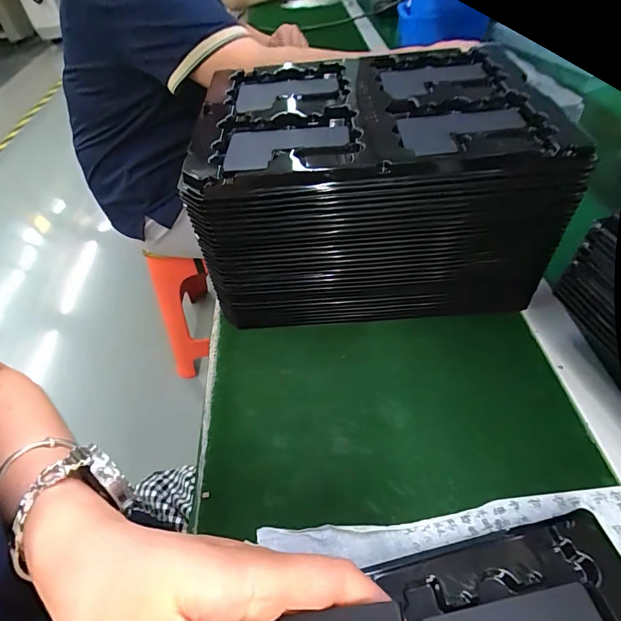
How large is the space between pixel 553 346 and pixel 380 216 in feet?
0.645

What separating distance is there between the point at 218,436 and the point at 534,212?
303 mm

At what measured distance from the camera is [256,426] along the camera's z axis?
334 mm

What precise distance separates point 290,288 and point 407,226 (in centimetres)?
11.4

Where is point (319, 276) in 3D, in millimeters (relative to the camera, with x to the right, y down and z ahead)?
(8, -30, 359)

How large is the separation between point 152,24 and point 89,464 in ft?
2.152

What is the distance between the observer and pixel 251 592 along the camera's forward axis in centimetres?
15.5

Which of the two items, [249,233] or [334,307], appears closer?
[249,233]

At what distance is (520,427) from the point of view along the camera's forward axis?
314mm

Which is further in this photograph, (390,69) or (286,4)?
(286,4)

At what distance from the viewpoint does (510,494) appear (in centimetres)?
28.2

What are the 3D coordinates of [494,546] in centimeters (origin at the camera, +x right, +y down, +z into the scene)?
(10.8, 13.9, 23.9)

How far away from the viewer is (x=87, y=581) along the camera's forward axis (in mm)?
161

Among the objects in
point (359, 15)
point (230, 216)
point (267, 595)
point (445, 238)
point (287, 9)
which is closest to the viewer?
point (267, 595)

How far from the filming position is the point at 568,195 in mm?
298

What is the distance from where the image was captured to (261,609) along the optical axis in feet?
0.512

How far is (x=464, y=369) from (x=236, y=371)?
200mm

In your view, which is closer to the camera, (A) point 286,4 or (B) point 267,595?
(B) point 267,595

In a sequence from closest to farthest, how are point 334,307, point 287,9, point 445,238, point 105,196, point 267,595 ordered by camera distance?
point 267,595 → point 445,238 → point 334,307 → point 105,196 → point 287,9

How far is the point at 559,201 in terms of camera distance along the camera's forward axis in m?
0.303

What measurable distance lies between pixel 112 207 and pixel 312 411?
723mm

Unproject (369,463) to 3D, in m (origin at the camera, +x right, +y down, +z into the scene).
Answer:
(0.044, 0.114, 0.303)

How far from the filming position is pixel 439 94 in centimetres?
34.9
